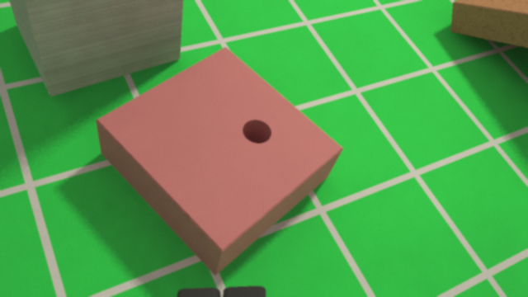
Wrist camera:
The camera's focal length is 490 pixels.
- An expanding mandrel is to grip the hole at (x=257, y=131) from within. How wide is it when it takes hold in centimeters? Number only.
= 1.1
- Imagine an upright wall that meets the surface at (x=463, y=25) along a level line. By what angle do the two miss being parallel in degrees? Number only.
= 0
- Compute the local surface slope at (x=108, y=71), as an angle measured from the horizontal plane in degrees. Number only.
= 90
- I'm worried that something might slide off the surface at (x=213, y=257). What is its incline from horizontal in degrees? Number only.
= 90
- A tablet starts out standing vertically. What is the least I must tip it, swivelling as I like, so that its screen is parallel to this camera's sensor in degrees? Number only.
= 54
